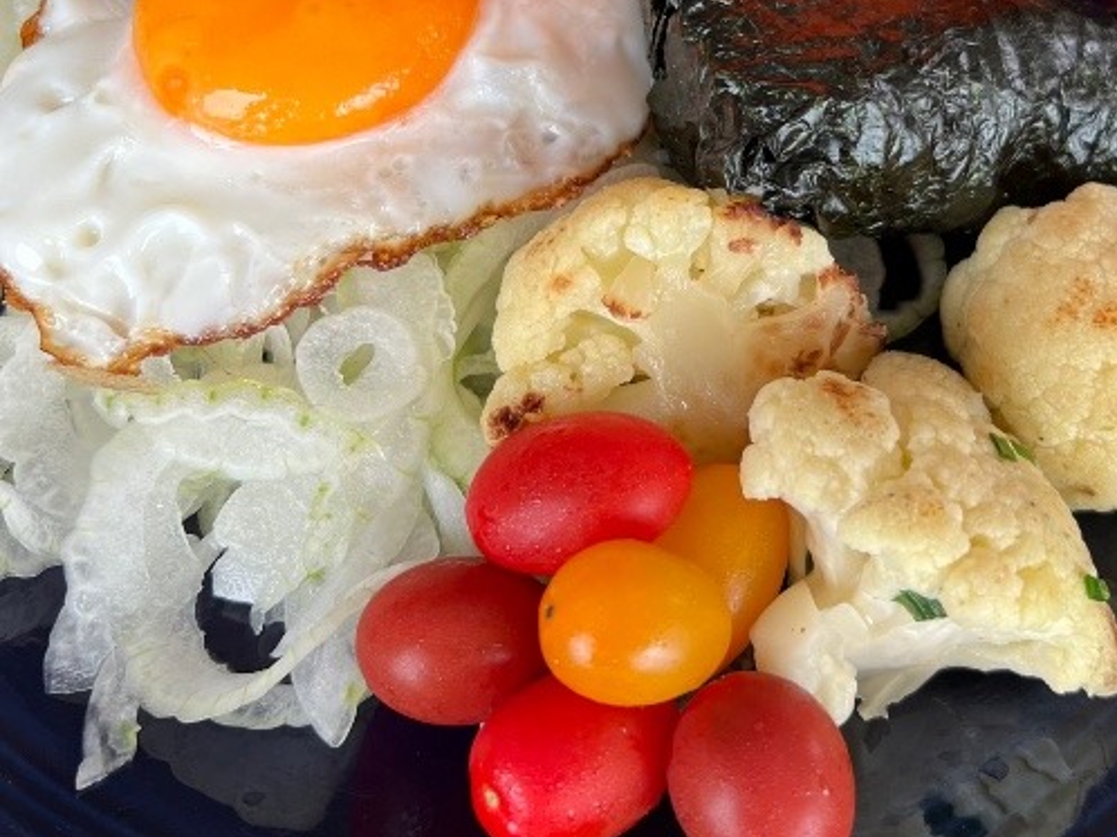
1. Check whether the yellow cherry tomato at pixel 633,624 measures more than 0.3 in from side to side. Return JSON.
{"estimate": true}
2. Check whether the roasted cauliflower floret at pixel 669,313 measures more than 4.8 in from side to side. Return JSON.
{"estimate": false}
3. What's the depth of the black nori seaweed in this frame? [inches] Return JSON.
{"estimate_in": 13.9}
4. What is the real-world size of the red cherry tomato at pixel 575,488 at its longest? [inches] Return JSON.
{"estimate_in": 1.1}
